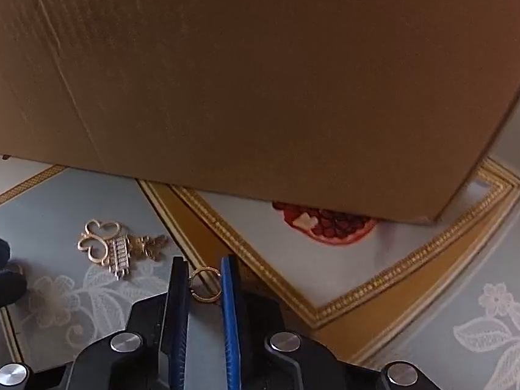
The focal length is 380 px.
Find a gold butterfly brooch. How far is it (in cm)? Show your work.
Position in the image: (115, 244)
Endpoints: (112, 275), (127, 229)
Size in pixels = √((127 − 112)² + (275 − 229)²) = 48 px
True size ≈ 1.9 cm
Distance = focal length × true size / size in pixels = 380 × 1.9 / 48 = 15.0 cm
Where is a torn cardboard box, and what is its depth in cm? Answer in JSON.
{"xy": [231, 52], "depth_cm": 9.5}
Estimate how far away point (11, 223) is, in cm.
15.5
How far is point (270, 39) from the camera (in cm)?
8.8
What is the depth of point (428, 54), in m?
0.077
